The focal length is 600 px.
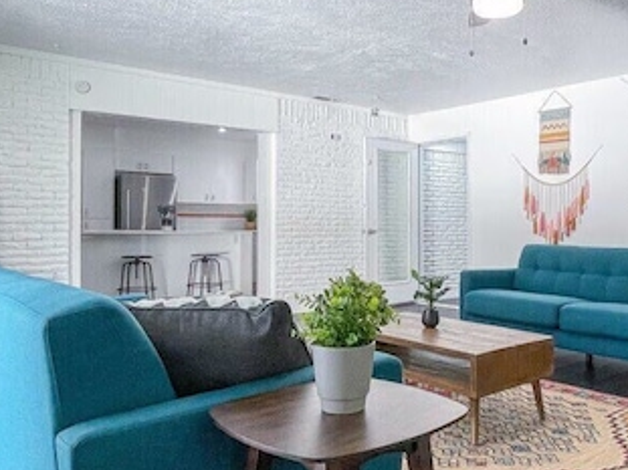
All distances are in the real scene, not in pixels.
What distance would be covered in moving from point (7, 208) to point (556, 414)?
466 centimetres

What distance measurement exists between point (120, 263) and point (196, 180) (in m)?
1.43

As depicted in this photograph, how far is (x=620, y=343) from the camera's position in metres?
3.76

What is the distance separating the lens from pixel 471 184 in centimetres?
701

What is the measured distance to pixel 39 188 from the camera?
5710mm

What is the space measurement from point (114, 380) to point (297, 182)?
223 inches

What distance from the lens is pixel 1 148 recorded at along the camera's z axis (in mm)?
5526

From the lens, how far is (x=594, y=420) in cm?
301

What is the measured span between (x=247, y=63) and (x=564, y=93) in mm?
3193

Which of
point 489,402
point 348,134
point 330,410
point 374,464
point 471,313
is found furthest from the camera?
point 348,134

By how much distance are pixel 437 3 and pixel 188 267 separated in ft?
18.0

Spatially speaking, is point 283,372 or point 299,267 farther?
point 299,267

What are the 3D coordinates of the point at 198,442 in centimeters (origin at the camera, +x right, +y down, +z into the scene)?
(-25, 49, 151)

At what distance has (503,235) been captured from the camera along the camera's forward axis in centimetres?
663

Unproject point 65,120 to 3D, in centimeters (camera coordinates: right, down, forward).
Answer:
(-212, -103, 581)

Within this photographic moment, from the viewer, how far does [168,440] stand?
4.84 ft

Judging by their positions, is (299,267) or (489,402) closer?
(489,402)

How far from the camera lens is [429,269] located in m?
7.76

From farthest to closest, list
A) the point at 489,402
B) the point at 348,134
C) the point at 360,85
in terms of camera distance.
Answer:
the point at 348,134 > the point at 360,85 > the point at 489,402

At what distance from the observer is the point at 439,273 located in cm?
775

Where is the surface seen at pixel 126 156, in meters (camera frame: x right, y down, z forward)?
(-2.23, -0.99, 7.99)

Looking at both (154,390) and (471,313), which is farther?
(471,313)

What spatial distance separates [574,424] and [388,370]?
1.67 meters
